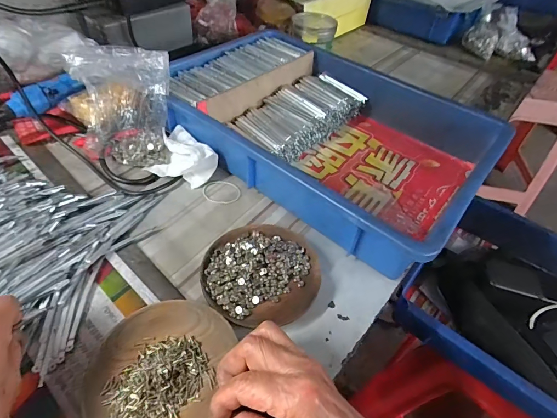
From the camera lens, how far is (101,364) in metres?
0.264

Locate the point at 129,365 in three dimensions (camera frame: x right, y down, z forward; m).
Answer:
(-0.121, 0.127, 0.269)

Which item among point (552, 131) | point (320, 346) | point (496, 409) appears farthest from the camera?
point (552, 131)

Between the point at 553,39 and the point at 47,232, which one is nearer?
the point at 47,232

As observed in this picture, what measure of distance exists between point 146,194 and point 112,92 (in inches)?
5.05

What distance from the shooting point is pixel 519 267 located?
21.27 inches

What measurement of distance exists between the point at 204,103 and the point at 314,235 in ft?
0.711

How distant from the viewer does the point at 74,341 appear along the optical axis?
28.6 cm

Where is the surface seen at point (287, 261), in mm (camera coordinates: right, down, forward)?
(9, 54, 339)

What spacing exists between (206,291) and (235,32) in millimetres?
521

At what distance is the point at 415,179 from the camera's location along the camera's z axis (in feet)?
1.513

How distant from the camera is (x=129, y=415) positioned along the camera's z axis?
0.241m

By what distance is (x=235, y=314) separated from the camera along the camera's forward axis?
0.989 feet

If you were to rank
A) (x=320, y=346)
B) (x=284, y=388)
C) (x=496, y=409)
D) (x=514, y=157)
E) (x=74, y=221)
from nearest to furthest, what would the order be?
(x=284, y=388)
(x=320, y=346)
(x=74, y=221)
(x=496, y=409)
(x=514, y=157)

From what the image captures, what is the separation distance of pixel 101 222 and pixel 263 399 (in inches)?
10.29

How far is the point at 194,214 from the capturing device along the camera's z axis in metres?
0.395

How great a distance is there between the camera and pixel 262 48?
0.557 meters

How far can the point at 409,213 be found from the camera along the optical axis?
415mm

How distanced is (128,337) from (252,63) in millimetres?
421

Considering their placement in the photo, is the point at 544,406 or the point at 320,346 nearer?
the point at 320,346

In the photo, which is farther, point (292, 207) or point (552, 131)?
point (552, 131)

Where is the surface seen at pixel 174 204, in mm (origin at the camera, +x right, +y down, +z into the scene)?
(-126, -6, 402)

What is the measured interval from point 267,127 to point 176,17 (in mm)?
276
